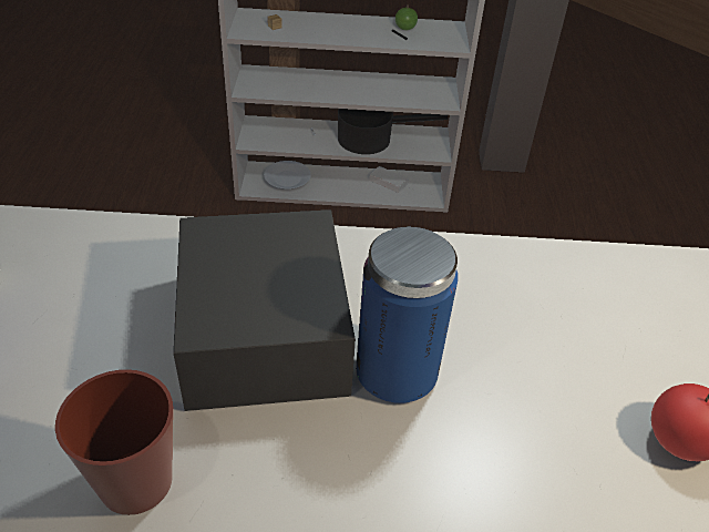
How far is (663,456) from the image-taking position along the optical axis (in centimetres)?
63.1

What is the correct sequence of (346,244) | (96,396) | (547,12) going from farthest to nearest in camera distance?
(547,12) → (346,244) → (96,396)

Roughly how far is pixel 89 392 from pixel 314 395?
0.20 meters

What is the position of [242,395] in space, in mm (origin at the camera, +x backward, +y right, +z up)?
(-636, -99, -114)

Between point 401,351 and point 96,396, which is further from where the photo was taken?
point 401,351

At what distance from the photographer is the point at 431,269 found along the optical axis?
0.57 meters

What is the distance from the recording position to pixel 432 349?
24.07 inches

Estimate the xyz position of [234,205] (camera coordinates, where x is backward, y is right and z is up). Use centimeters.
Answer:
(-231.0, -38.5, 19.4)

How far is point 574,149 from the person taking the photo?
263.7cm

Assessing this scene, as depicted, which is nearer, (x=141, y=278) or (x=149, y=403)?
(x=149, y=403)

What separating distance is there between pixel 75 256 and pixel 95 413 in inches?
10.56

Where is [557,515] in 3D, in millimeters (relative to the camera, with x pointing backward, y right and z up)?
(-586, 165, -203)

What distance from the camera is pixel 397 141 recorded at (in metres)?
2.27

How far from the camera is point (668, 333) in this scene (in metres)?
0.74

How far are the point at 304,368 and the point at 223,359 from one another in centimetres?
7.0

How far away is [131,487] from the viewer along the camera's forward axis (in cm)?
53.0

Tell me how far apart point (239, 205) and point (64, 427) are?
181.9cm

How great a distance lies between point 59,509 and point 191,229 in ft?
0.89

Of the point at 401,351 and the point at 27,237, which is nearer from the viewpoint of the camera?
the point at 401,351

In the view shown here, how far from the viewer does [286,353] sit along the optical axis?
0.60 meters

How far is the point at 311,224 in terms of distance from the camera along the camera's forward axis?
70.9 cm

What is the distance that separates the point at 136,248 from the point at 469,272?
1.198ft

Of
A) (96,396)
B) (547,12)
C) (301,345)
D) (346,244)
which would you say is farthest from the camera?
(547,12)
